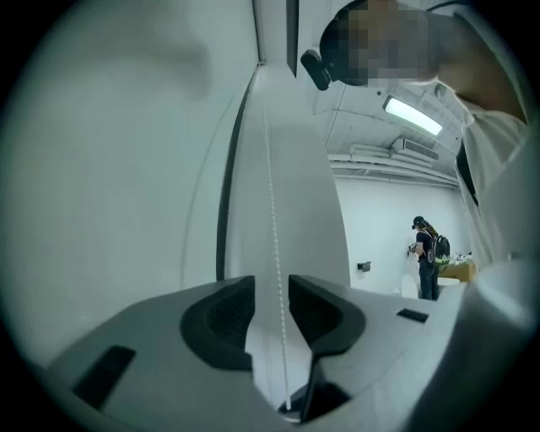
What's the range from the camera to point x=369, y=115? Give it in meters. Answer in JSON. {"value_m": 1.23}
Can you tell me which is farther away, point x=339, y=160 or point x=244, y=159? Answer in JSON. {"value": "point x=339, y=160"}
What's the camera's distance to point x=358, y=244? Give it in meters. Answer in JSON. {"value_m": 1.72}
